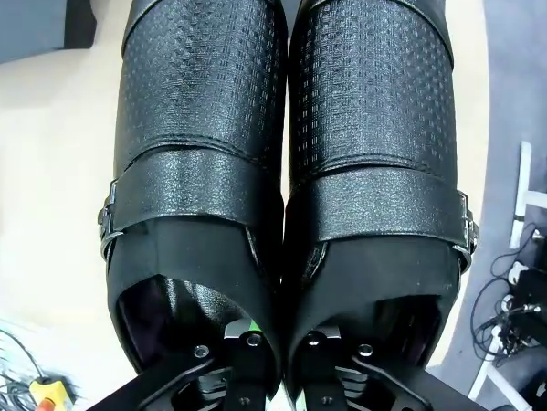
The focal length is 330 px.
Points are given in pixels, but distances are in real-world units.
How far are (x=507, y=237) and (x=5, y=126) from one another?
5.699ft

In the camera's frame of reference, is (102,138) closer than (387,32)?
No

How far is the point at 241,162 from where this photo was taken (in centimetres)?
10.8

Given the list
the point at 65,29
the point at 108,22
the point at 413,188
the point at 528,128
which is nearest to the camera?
the point at 413,188

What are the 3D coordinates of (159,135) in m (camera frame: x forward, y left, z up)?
(0.107, 0.039, 0.024)

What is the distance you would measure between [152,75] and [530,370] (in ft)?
7.363

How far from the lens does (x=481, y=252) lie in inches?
50.00

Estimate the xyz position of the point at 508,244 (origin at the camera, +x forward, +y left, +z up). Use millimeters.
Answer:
(1262, -1094, -175)

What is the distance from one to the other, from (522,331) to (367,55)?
1584 millimetres

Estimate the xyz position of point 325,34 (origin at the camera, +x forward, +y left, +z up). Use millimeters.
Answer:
(113, -20, 65)

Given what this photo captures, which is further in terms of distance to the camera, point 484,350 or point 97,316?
point 484,350

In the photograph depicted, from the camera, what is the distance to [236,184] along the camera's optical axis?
10.4cm

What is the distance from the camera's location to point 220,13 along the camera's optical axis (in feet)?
0.360

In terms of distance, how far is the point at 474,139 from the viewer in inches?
13.87

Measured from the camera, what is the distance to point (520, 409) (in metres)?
0.934

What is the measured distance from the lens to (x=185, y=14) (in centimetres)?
10.8

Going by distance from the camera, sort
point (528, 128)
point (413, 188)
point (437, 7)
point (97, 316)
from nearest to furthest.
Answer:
1. point (413, 188)
2. point (437, 7)
3. point (97, 316)
4. point (528, 128)

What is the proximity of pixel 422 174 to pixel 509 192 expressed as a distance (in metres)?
1.518

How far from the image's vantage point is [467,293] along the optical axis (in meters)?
1.302

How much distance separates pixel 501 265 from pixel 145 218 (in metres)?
1.645

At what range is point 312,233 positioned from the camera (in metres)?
0.102

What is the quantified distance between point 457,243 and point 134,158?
11.4 centimetres

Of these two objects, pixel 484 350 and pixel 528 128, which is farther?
pixel 484 350
